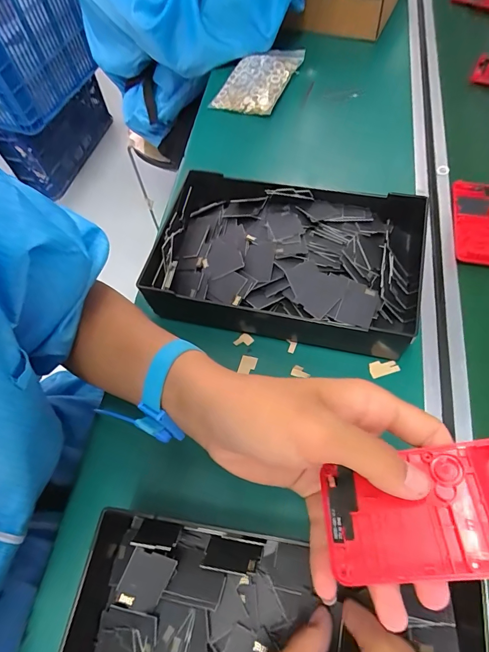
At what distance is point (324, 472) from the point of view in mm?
208

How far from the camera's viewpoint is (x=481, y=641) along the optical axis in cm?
22.7

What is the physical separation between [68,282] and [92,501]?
0.191 metres

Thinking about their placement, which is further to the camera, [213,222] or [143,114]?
[143,114]

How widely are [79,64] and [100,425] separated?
1.442 m

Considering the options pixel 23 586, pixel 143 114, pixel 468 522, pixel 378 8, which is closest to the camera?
pixel 468 522

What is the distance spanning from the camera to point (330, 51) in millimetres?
606

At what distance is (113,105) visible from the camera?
174.6cm

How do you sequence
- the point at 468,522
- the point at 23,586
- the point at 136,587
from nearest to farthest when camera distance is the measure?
the point at 468,522, the point at 136,587, the point at 23,586

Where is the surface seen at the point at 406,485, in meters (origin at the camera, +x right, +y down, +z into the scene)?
(0.080, 0.079, 0.176)

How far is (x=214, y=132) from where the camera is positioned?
0.565 metres

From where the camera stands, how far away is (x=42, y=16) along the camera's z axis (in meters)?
1.200

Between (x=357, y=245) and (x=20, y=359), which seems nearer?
(x=20, y=359)

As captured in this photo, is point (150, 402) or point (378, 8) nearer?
point (150, 402)

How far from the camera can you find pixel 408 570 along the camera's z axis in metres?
0.171

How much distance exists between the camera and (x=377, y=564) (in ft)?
0.582

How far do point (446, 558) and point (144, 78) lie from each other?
3.038ft

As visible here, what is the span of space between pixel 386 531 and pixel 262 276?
0.233 meters

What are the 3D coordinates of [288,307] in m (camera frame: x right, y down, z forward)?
(0.042, -0.017, 0.350)

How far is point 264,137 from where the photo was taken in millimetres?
560

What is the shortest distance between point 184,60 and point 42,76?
90.4cm

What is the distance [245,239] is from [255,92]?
294 millimetres

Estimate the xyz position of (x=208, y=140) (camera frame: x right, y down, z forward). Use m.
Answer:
(-0.051, -0.270, 0.565)
